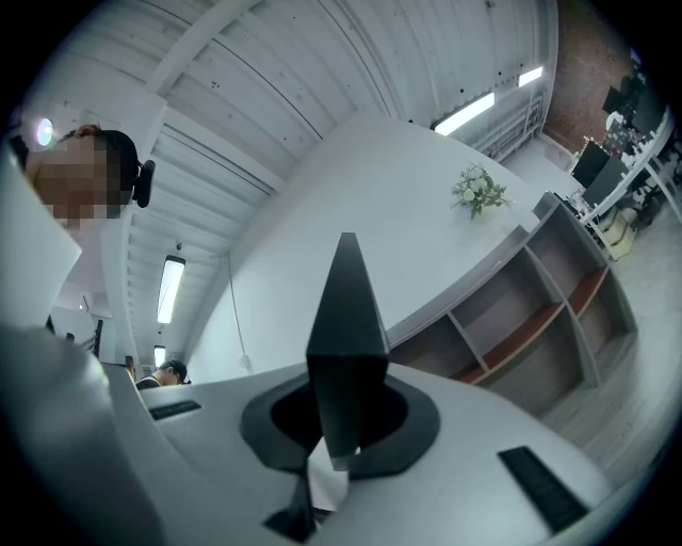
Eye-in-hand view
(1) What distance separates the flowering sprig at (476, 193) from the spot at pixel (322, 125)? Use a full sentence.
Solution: Measured in 3D, the distance from the flowering sprig at (476, 193) to the spot at pixel (322, 125) is 1.498 meters.
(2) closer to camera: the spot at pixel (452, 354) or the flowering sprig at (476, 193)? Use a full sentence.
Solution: The spot at pixel (452, 354) and the flowering sprig at (476, 193) differ in depth, and the closer of them is the flowering sprig at (476, 193).
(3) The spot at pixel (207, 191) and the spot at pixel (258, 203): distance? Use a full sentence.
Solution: A straight line from the spot at pixel (207, 191) to the spot at pixel (258, 203) would be 0.522 meters long.
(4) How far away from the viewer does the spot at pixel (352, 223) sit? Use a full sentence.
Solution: As far as I can tell, the spot at pixel (352, 223) is 0.820 meters from the camera.
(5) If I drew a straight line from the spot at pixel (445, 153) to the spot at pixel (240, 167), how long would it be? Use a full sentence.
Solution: The spot at pixel (240, 167) lies at a distance from the spot at pixel (445, 153) of about 1.579 meters.
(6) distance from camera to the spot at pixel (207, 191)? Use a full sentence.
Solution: From where the picture was taken, the spot at pixel (207, 191) is about 1.132 meters away.
